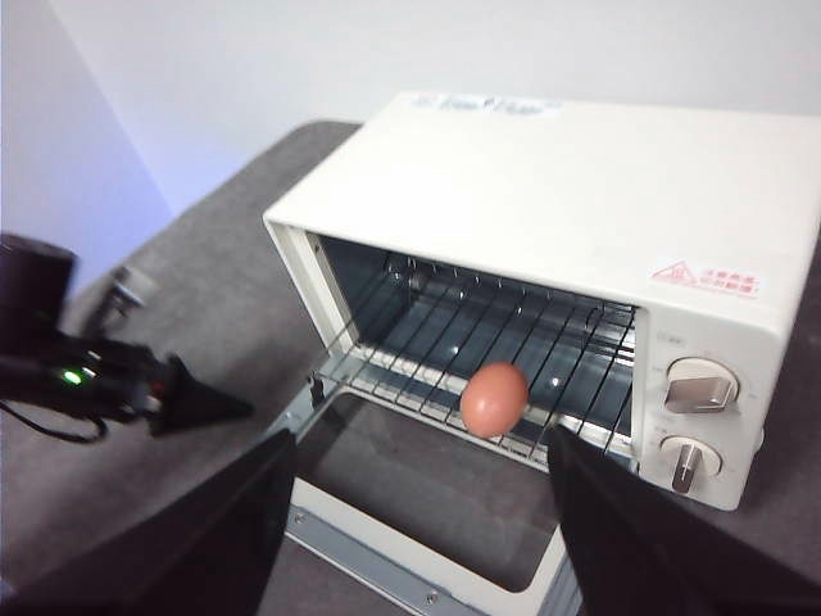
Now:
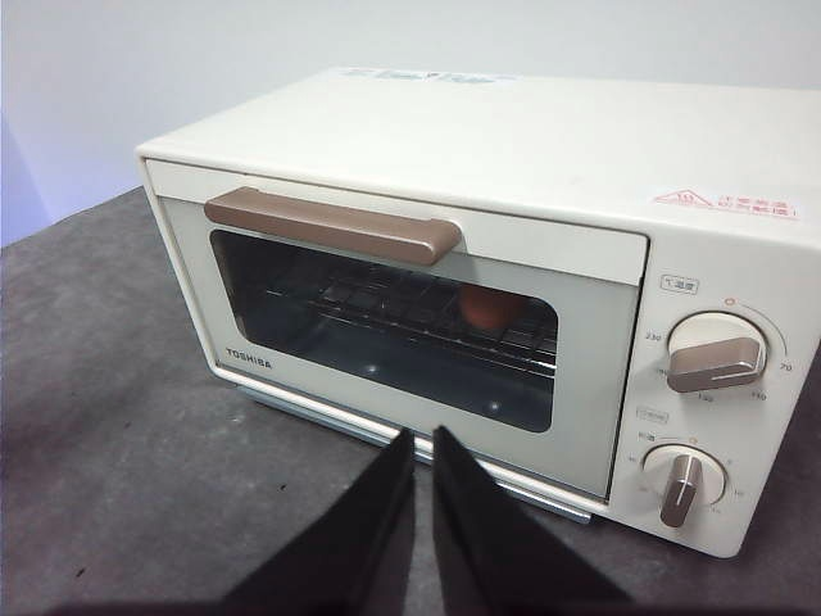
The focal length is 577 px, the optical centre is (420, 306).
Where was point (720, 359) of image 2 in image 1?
[699, 394]
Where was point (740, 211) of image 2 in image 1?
[715, 288]
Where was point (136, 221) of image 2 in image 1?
[244, 210]
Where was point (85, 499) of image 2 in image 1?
hidden
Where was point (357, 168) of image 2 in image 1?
[430, 240]
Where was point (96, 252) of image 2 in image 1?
[219, 245]
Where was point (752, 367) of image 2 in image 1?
[720, 403]
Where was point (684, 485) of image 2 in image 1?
[685, 469]
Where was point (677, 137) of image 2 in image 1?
[687, 193]
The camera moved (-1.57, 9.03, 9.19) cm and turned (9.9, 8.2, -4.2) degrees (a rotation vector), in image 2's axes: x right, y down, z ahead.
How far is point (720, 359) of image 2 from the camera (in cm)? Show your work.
In image 1: (699, 394)
Lens distortion: small
Without the rotation = (699, 394) rotated by (-9.9, -8.2, 4.2) degrees = (602, 509)
Shift in y = 509 - 359 = 150 px
Pixels from centre = 509 - 306 = 203 px
Depth = (focal length * move down - pixels from centre * move ahead) / shift = (577 * 9.03 - 203 * 9.19) / 150 = (5210.31 - 1865.57) / 150 = 3344.74 / 150 = 22.3 cm
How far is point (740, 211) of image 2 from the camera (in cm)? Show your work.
In image 1: (715, 288)
Lens distortion: small
Without the rotation = (715, 288) rotated by (-9.9, -8.2, 4.2) degrees = (617, 404)
Shift in y = 404 - 211 = 193 px
Pixels from centre = 404 - 306 = 98 px
Depth = (focal length * move down - pixels from centre * move ahead) / shift = (577 * 9.03 - 98 * 9.19) / 193 = (5210.31 - 900.62) / 193 = 4309.69 / 193 = 22.3 cm
